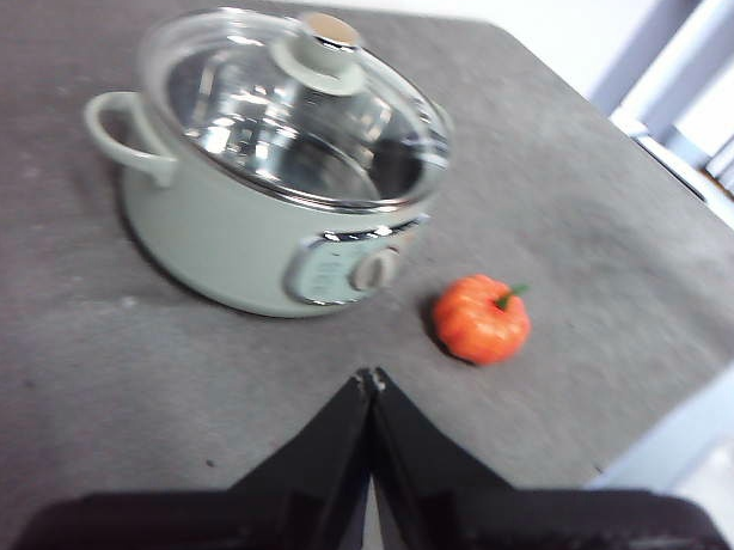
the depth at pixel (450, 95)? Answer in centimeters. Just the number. 83.6
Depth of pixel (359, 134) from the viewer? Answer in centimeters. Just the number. 49.4
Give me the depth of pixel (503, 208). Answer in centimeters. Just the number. 67.6
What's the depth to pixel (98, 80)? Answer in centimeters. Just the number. 56.4
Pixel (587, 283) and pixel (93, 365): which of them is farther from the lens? pixel (587, 283)
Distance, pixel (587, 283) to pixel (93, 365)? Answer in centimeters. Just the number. 51.5
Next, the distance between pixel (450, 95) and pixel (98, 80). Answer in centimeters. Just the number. 49.3
